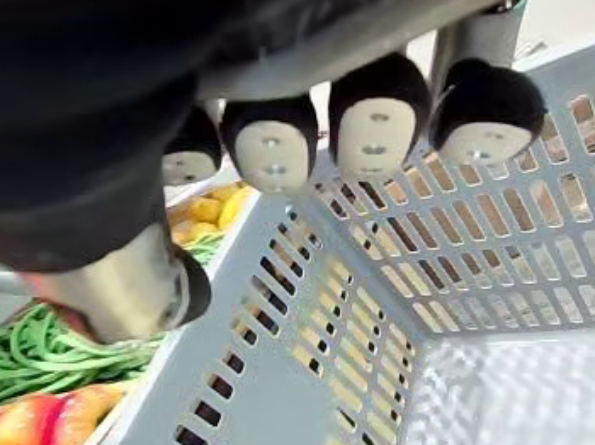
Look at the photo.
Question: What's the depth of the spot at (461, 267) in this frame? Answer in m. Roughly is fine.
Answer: The spot at (461, 267) sits about 0.33 meters away.

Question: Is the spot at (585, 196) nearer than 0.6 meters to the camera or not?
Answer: yes

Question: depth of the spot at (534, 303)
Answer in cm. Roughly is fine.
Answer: Its depth is about 34 centimeters.

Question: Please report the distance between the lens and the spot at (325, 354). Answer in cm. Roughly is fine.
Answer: 33 centimeters.

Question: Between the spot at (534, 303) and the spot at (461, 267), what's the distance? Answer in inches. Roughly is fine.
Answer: approx 2 inches

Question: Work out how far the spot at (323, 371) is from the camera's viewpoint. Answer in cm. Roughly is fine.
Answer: 32 centimeters or so.

